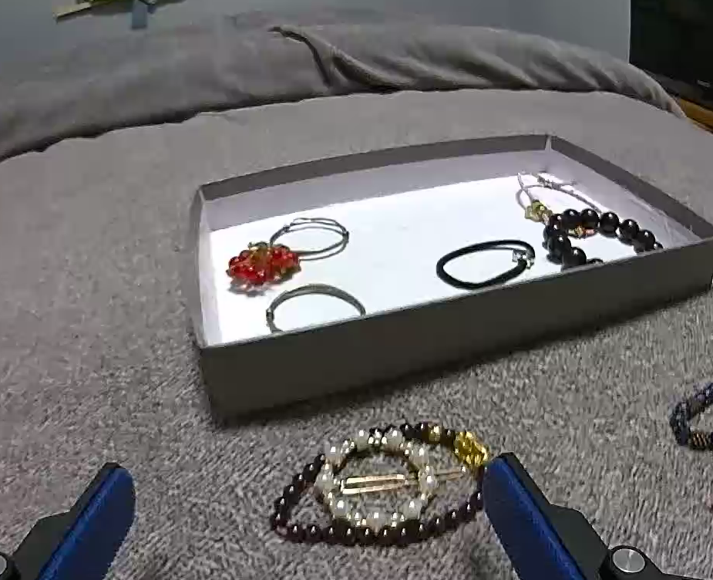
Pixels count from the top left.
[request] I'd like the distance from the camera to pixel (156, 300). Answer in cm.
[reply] About 25.3 centimeters.
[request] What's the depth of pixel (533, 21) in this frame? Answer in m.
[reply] About 2.065 meters.
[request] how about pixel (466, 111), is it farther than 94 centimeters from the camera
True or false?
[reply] False.
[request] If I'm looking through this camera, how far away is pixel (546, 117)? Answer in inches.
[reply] About 22.9 inches.
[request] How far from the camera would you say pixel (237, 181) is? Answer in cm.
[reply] About 31.7 centimeters.
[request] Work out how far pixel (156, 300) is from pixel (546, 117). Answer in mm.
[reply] About 552 millimeters.
